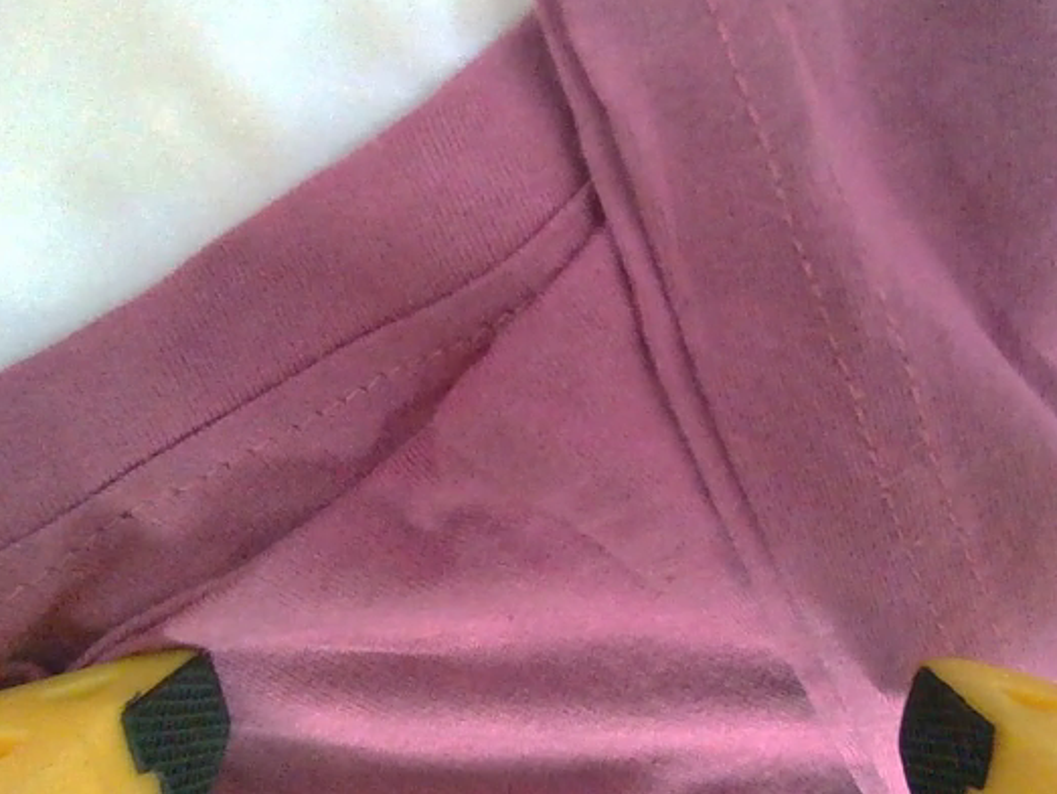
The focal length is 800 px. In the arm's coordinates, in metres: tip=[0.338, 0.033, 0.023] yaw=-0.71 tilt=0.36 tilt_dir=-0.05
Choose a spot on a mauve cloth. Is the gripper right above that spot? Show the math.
Mauve cloth: at (736, 365)
Where the gripper would land: (537, 657)
Error right in the image ≈ 0.023 m
Error up in the image ≈ 0.037 m
Image right, in the arm's axes = (cos(yaw), sin(yaw)) = (cos(-0.71), sin(-0.71)) = (0.758, -0.652)
Image up, in the arm's axes = (-sin(yaw), cos(yaw)) = (0.652, 0.758)
Move = error right × image right + error up × image up = 0.023 × (0.758, -0.652) + 0.037 × (0.652, 0.758) = (0.042, 0.013) m
Target = tip + move = (0.338, 0.033) + (0.042, 0.013) = (0.380, 0.046) m
Distance to move = √(0.042² + 0.013²) = 0.044 m
Lined up (within 0.02 m)? 0.044 ≥ 0.02, so no
